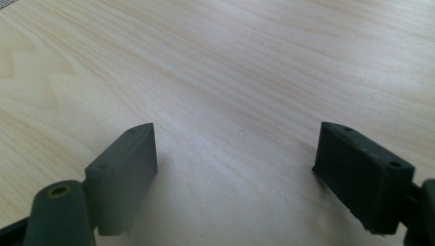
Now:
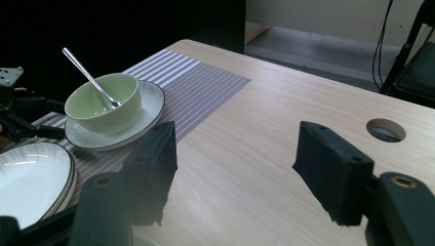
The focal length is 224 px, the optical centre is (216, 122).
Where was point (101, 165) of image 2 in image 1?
out of view
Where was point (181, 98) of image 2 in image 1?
out of view
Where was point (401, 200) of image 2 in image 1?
on the gripper
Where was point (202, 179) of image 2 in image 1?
[92, 38]
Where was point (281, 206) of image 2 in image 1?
[253, 71]
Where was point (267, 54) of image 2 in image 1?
out of view
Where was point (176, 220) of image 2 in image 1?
[21, 113]
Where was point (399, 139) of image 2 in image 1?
out of view
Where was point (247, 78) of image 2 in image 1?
out of view
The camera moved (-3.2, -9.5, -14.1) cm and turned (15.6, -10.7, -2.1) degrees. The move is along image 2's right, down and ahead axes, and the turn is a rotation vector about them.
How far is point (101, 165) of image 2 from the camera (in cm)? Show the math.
Same point in image 1: out of view, so can't triangulate
Depth by eye ≈ 35.4 cm
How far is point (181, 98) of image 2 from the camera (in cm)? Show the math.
Same point in image 1: out of view, so can't triangulate
Depth by eye ≈ 45.1 cm
